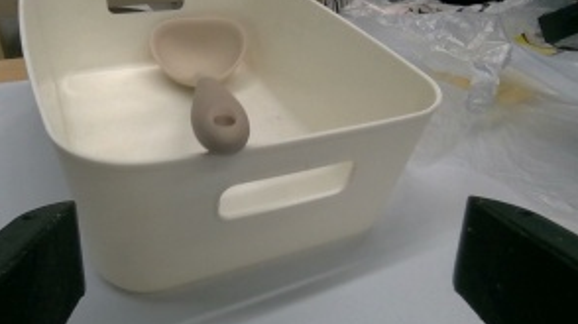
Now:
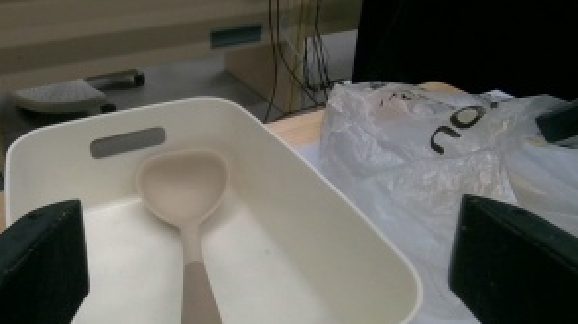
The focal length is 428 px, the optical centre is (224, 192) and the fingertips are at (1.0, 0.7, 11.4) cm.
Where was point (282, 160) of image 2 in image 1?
[303, 13]
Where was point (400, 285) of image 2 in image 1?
[416, 90]
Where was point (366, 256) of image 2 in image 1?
[382, 84]
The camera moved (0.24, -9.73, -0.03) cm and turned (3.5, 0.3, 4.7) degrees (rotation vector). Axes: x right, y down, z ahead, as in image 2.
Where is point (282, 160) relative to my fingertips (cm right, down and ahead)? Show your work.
In image 1: (303, 13)
Lens distortion: small
With the camera's turn undone = (303, 13) rotated by (-3.5, -0.3, -4.7) degrees = (285, 38)
Shift in y = 38 − 160 = -122 px
Pixels from centre = 38 − 192 = -154 px
Depth = (focal length × move down − pixels from centre × move ahead) / shift = (428 × (-9.73) − (-154) × (-0.03)) / (-122) = (-4164.44 − 4.62) / (-122) = -4169.06 / (-122) = 34.2 cm
Right of the camera = (x − centre x) × depth / focal length = (282 − 224) × 34.2 / 428 = 4.6 cm
Down from the camera = (y − centre y) × depth / focal length = (160 − 192) × 34.2 / 428 = -2.6 cm
From the fingertips = (right, down, depth) − fingertips = (4.6, -2.6, 34.2) − (1.0, 0.7, 11.4) = (3.6, -3.3, 22.8) cm
Between the fingers? no
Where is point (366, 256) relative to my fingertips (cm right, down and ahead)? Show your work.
In image 1: (382, 84)
Lens distortion: small
With the camera's turn undone = (382, 84) rotated by (-3.5, -0.3, -4.7) degrees = (369, 99)
Shift in y = 99 − 256 = -157 px
Pixels from centre = 99 − 192 = -93 px
Depth = (focal length × move down − pixels from centre × move ahead) / shift = (428 × (-9.73) − (-93) × (-0.03)) / (-157) = (-4164.44 − 2.79) / (-157) = -4167.23 / (-157) = 26.5 cm
Right of the camera = (x − centre x) × depth / focal length = (366 − 224) × 26.5 / 428 = 8.8 cm
Down from the camera = (y − centre y) × depth / focal length = (256 − 192) × 26.5 / 428 = 4.0 cm
From the fingertips = (right, down, depth) − fingertips = (8.8, 4.0, 26.5) − (1.0, 0.7, 11.4) = (7.8, 3.3, 15.1) cm
Between the fingers? no
